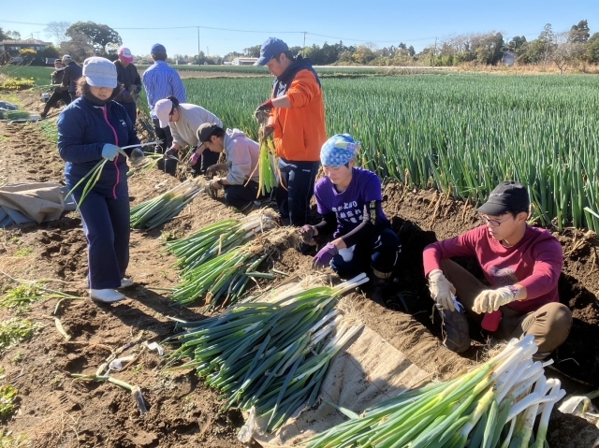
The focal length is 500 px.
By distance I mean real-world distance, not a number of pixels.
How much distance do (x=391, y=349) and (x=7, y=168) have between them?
250 inches

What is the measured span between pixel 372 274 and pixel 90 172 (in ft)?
5.93

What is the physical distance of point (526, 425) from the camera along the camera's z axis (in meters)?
1.46

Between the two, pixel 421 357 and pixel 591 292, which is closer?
pixel 421 357

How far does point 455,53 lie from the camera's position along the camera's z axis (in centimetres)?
4616

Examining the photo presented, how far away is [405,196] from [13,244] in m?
3.24

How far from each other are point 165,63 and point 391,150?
3384mm

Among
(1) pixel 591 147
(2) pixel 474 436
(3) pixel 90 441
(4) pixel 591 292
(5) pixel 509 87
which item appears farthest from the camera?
(5) pixel 509 87

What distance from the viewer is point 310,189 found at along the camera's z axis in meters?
3.68

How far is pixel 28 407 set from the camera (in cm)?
221

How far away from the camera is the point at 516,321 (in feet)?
7.47

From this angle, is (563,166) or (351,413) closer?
(351,413)

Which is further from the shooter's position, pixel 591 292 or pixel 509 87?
pixel 509 87

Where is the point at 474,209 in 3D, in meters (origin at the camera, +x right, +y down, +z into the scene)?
(1.18, -0.10, 3.36)

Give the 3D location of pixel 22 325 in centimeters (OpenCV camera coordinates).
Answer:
(-156, 57, 283)

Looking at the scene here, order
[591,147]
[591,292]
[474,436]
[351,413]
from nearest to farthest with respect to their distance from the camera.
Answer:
1. [474,436]
2. [351,413]
3. [591,292]
4. [591,147]

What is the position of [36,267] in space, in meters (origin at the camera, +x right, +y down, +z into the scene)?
(-1.91, 0.32, 3.63)

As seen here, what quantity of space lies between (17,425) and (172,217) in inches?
99.9

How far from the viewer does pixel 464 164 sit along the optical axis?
3340 millimetres

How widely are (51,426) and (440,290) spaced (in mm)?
1754

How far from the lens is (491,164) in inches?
130

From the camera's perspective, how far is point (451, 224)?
11.1 feet

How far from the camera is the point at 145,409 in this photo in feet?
7.15
